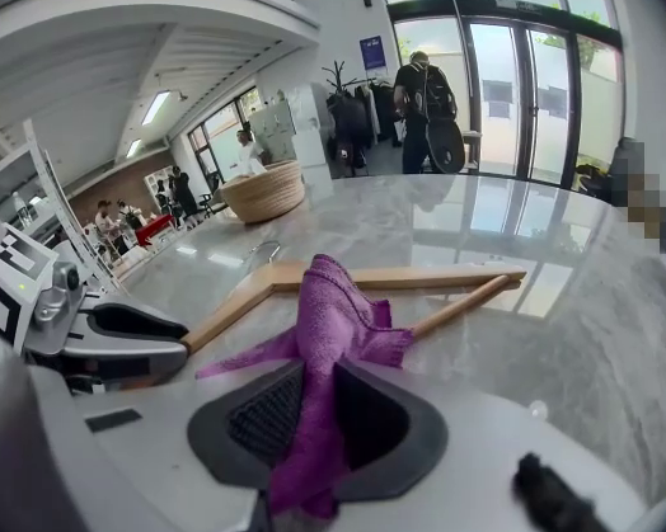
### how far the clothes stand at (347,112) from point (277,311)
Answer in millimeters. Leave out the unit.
2469

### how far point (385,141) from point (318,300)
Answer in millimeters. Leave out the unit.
3100

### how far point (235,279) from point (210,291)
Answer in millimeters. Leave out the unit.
39

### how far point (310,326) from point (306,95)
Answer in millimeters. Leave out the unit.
3246

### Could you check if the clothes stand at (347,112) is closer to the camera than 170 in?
Yes.

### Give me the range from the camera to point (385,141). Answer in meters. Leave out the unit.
2.484

